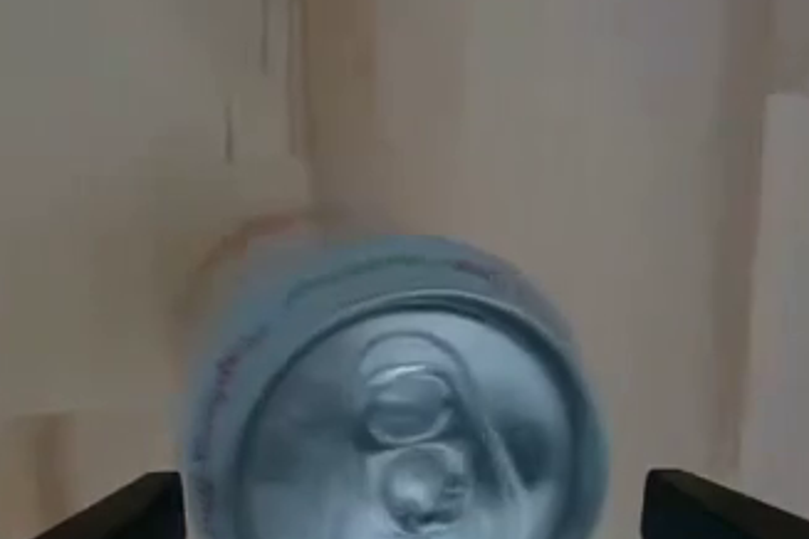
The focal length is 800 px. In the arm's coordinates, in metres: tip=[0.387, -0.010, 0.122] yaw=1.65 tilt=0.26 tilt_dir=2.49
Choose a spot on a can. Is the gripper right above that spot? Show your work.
Can: at (394, 448)
Spot straight below the gripper: (404, 510)
Offset right in the image: about -0.001 m
Offset up in the image: about 0.009 m
Image right, in the arm's axes = (cos(yaw), sin(yaw)) = (cos(1.65), sin(1.65)) = (-0.079, 0.997)
Image up, in the arm's axes = (-sin(yaw), cos(yaw)) = (-0.997, -0.079)
Move = offset right * image right + offset up * image up = -0.001 * (-0.079, 0.997) + 0.009 * (-0.997, -0.079) = (-0.009, -0.002) m
New position = tip + move = (0.387, -0.010) + (-0.009, -0.002) = (0.378, -0.012) m
Distance to move = sqrt((-0.009)^2 + (-0.002)^2) = 0.009 m
Lined up (within 0.02 m)? 0.009 < 0.02, so yes
